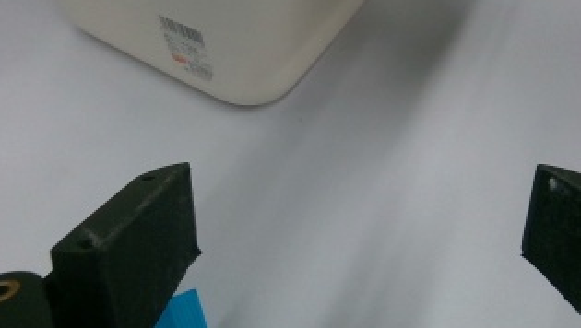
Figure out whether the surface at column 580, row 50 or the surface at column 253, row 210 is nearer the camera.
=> Depth-wise, of the surface at column 253, row 210 and the surface at column 580, row 50, the nearer is the surface at column 253, row 210.
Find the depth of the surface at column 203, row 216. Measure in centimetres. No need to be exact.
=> Seen from the camera, the surface at column 203, row 216 lies at a depth of 21 cm.
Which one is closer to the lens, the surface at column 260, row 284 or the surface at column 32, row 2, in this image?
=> Of the surface at column 260, row 284 and the surface at column 32, row 2, the camera is closer to the surface at column 260, row 284.
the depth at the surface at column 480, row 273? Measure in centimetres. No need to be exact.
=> From the viewpoint of this photo, the surface at column 480, row 273 is 19 cm away.
